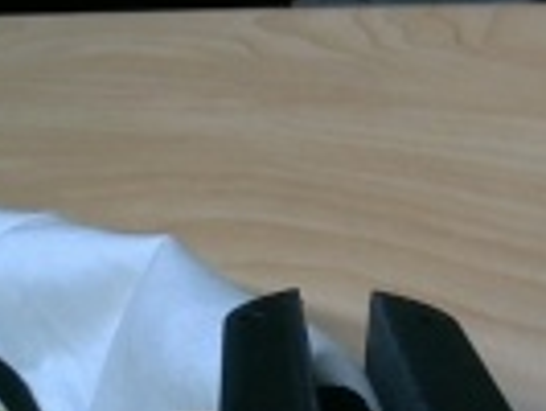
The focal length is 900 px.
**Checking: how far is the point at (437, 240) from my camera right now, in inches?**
10.9 inches

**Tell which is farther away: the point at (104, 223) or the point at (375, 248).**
the point at (104, 223)

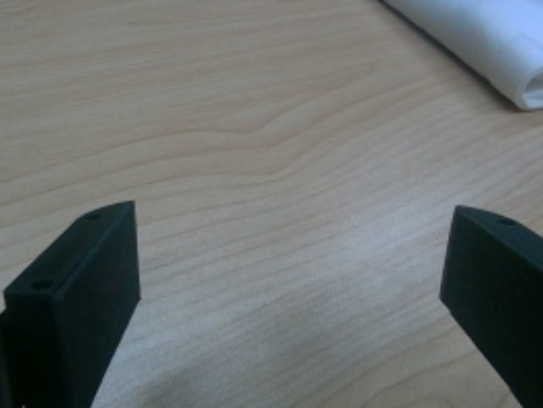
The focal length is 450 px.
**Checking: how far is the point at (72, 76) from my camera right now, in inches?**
8.0 inches

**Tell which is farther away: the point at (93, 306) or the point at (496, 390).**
the point at (496, 390)

